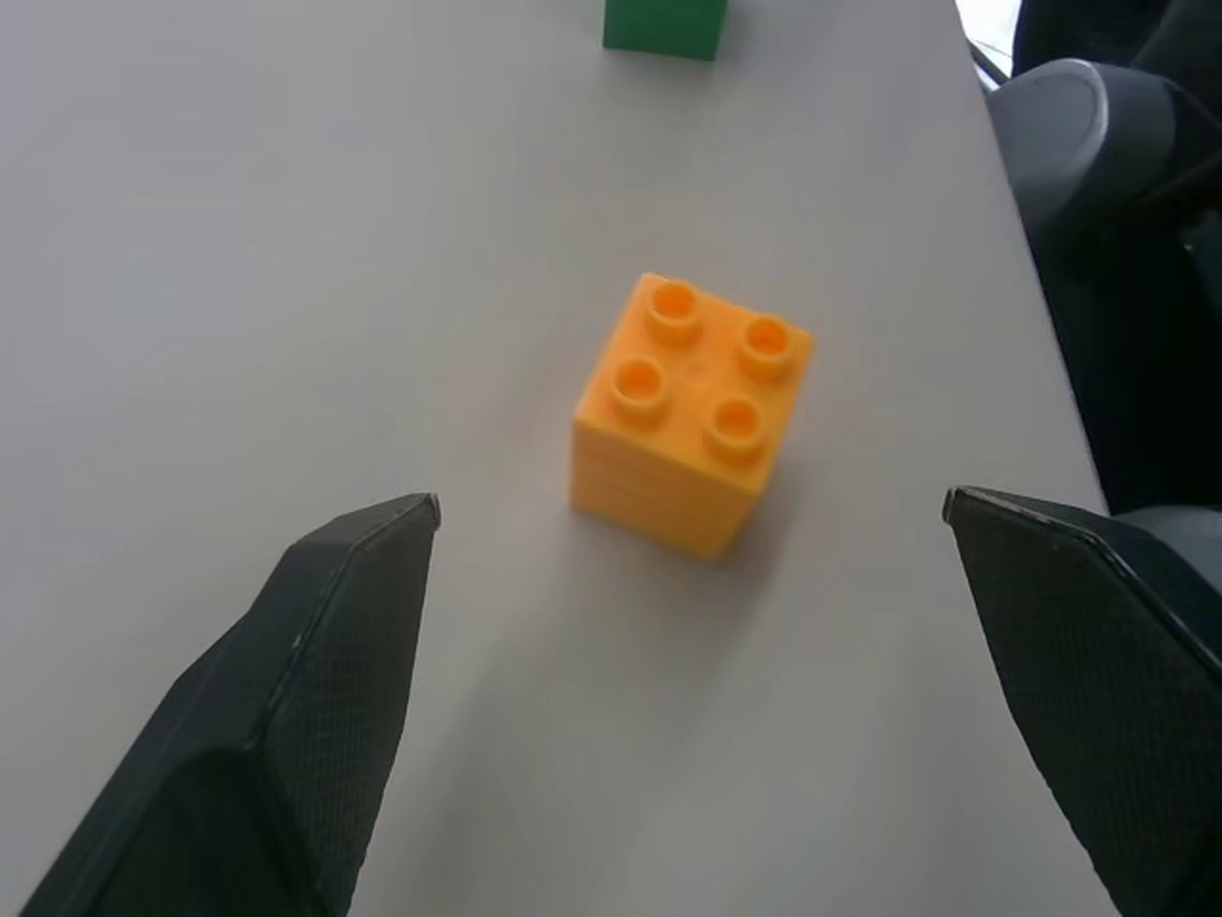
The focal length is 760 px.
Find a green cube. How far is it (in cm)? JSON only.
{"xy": [663, 27], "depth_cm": 19.2}
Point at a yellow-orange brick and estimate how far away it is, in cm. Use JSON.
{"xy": [684, 409], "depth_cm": 11.2}
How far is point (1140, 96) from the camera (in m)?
0.331
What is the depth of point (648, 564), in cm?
13.6
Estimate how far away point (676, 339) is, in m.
0.115
